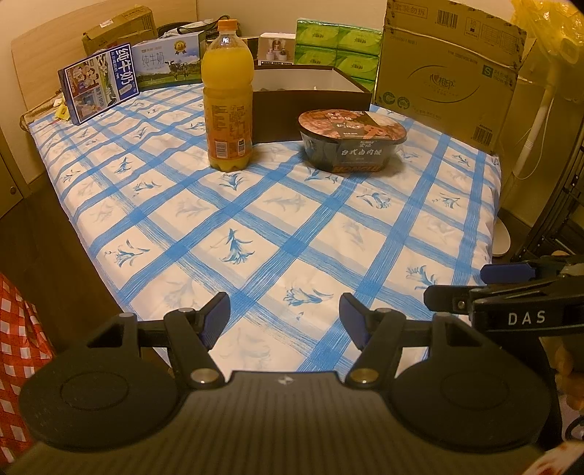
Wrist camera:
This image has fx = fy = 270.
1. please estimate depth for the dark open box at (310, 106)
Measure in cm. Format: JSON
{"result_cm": 51.7}
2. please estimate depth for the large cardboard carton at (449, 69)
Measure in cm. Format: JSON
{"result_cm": 54.0}
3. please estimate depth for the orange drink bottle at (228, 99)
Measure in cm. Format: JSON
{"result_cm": 40.0}
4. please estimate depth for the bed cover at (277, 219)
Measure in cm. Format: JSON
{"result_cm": 41.0}
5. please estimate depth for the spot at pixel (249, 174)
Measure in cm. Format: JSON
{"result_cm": 48.7}
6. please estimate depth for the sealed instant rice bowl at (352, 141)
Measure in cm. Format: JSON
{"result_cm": 43.0}
